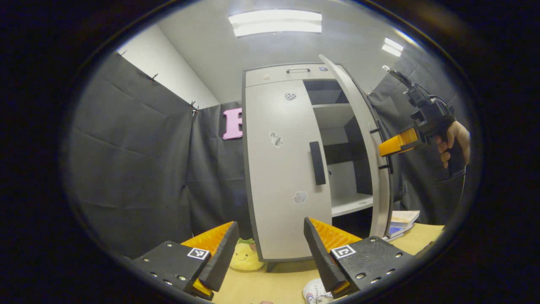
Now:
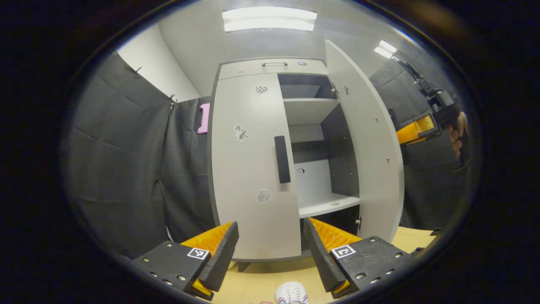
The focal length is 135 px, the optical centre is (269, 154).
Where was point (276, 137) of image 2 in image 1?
[311, 143]
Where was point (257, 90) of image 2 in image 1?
[286, 98]
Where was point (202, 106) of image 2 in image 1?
[226, 113]
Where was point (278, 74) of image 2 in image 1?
[303, 81]
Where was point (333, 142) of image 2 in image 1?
[356, 144]
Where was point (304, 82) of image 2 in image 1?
[327, 88]
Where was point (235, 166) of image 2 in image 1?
[273, 171]
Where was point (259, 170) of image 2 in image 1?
[296, 173]
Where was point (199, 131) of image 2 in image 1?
[224, 137]
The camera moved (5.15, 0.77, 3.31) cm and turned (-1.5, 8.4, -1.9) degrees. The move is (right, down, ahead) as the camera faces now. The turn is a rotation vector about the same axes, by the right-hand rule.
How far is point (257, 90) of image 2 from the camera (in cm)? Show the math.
In image 1: (286, 98)
Lens distortion: too large to triangulate
Estimated depth ≈ 46.7 cm
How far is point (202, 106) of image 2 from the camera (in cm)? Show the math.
In image 1: (226, 113)
Lens distortion: too large to triangulate
Estimated depth ≈ 109.5 cm
